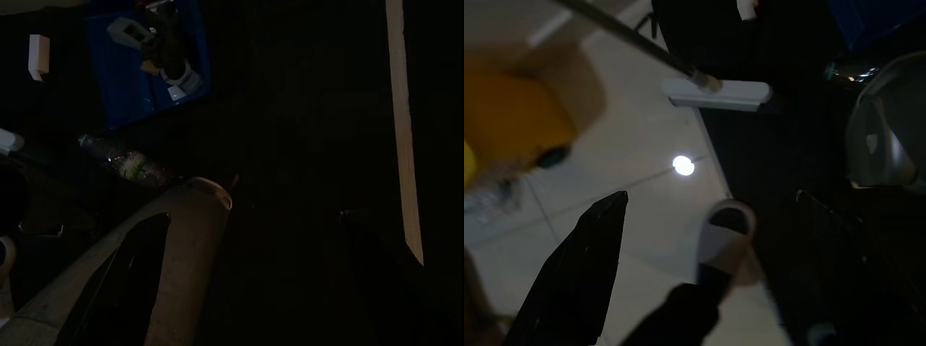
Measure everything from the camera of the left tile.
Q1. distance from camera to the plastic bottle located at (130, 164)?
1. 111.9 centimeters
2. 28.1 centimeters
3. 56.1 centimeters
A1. 3. 56.1 centimeters

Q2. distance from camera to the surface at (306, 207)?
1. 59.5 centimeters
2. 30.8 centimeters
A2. 1. 59.5 centimeters

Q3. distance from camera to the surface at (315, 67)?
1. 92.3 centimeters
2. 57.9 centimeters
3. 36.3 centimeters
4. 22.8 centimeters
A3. 2. 57.9 centimeters

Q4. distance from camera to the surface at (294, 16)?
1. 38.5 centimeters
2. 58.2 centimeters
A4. 2. 58.2 centimeters

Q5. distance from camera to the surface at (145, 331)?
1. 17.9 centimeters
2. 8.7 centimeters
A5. 2. 8.7 centimeters

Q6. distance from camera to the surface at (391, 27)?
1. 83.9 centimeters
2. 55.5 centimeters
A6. 2. 55.5 centimeters

